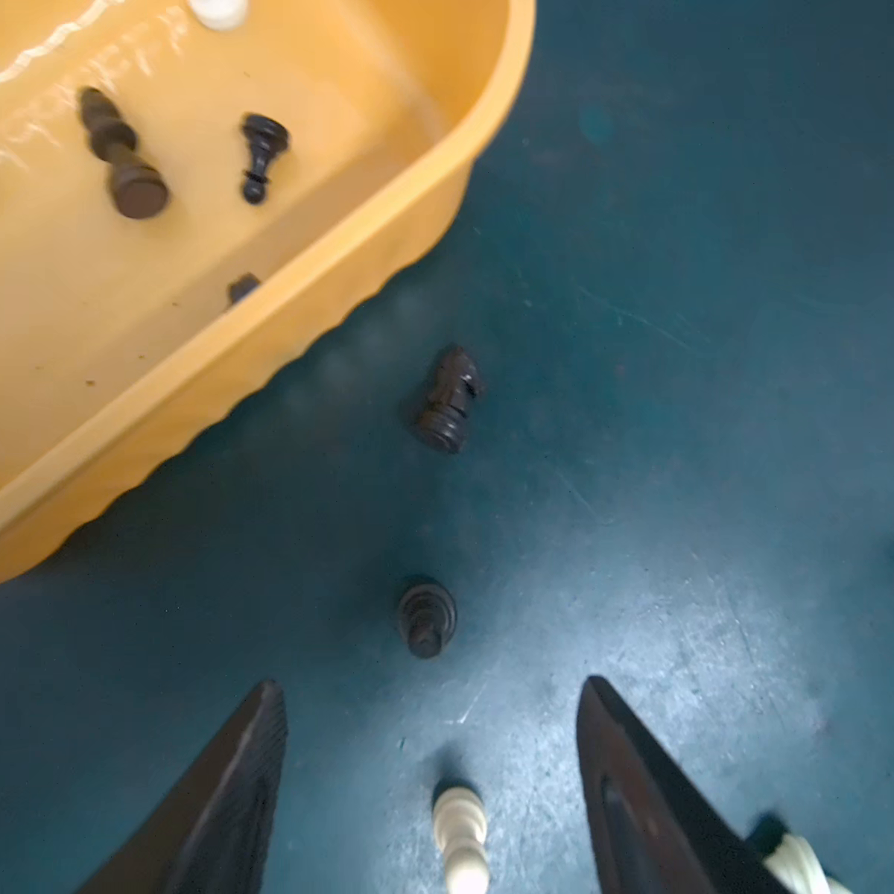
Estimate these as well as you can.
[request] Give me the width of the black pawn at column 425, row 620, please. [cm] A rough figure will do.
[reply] About 2 centimeters across.
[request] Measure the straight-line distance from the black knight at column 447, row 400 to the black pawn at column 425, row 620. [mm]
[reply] Roughly 61 millimeters.
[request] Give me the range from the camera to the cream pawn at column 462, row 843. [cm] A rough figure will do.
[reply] Somewhere near 13 centimeters.
